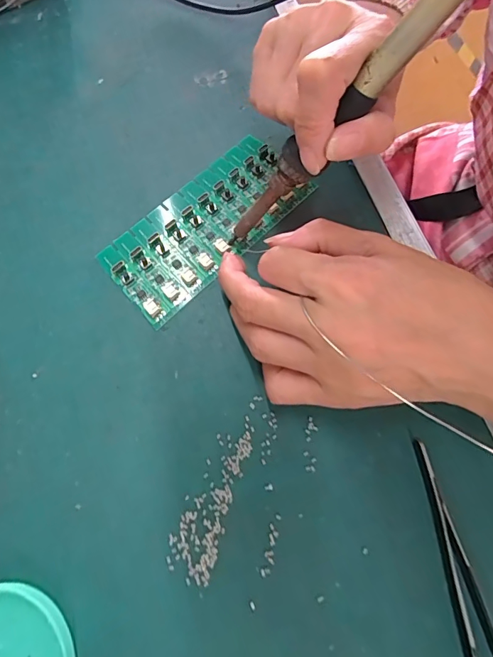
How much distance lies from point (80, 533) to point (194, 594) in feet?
0.189

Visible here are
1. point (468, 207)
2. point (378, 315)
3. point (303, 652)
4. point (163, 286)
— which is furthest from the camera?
point (468, 207)

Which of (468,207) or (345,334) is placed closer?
(345,334)

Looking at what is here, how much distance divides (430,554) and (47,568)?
17.2cm

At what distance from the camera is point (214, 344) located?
0.254 meters

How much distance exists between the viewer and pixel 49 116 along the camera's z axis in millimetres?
289

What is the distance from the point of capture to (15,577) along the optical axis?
0.733ft

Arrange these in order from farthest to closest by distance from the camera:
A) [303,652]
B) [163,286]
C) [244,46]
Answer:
1. [244,46]
2. [163,286]
3. [303,652]

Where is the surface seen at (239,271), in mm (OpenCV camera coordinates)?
(-5, -33, 238)

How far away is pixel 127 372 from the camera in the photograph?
248 millimetres

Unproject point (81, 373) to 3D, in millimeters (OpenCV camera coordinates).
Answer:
(-93, 22, 246)

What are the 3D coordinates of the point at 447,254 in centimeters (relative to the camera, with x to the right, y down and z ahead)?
(16.9, -6.9, 38.7)

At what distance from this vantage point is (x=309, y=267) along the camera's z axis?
204 millimetres

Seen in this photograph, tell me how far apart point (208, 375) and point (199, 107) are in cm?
19.5

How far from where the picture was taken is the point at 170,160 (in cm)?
28.3

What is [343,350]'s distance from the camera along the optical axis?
0.201m

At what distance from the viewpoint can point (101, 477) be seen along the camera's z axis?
9.25 inches

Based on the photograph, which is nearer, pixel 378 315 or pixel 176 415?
pixel 378 315

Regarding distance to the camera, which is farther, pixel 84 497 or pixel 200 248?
pixel 200 248

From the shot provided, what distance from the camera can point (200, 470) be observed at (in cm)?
23.8

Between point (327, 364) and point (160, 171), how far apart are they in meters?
0.170

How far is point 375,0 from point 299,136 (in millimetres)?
135

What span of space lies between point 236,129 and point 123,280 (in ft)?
0.452
